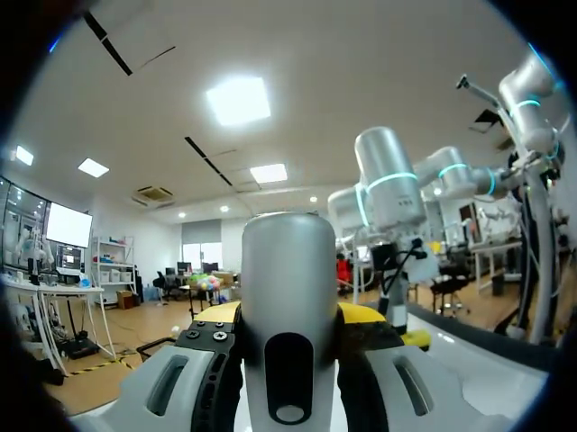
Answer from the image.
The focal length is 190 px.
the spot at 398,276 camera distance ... 0.24 meters
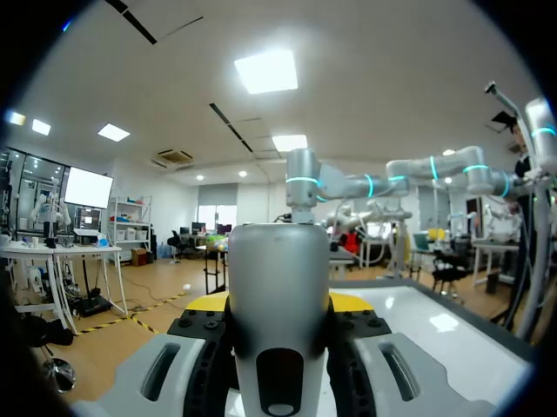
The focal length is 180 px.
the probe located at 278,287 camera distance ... 0.07 meters
